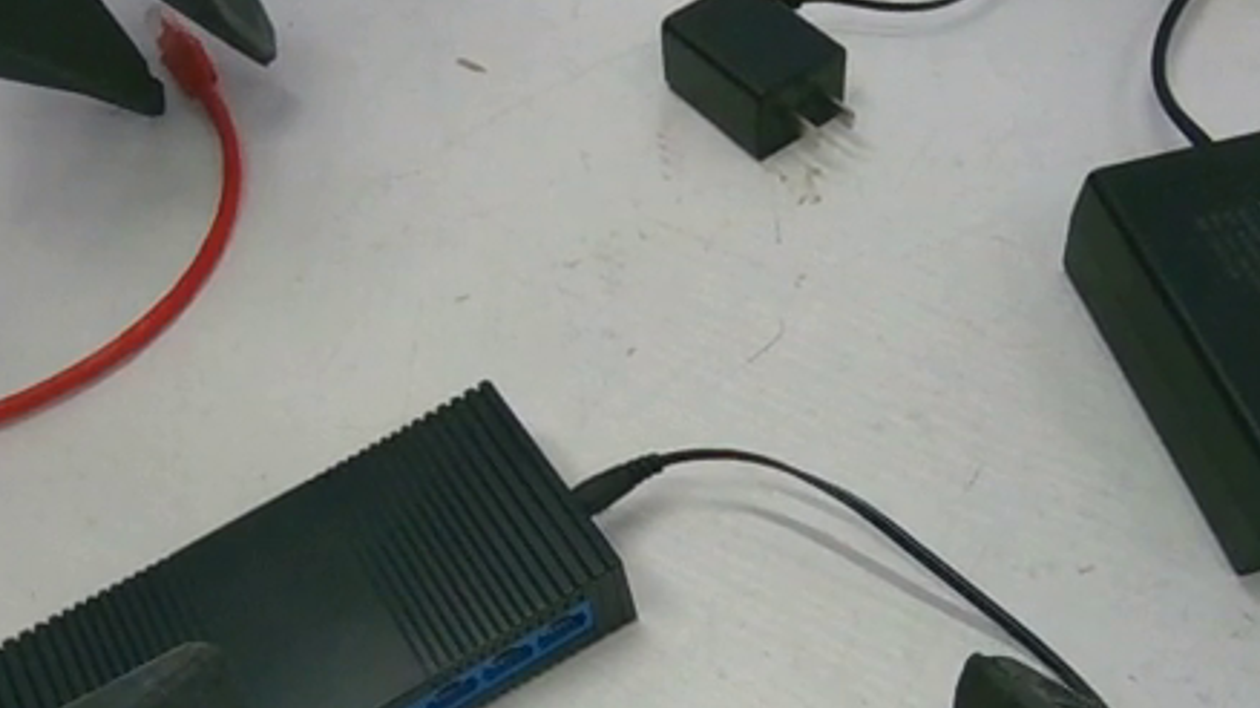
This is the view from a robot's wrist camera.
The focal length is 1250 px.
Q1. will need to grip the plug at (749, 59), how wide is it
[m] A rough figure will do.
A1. 0.06 m

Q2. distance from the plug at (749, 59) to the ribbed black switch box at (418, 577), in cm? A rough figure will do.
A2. 19 cm

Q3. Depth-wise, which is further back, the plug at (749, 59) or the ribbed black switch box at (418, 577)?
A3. the plug

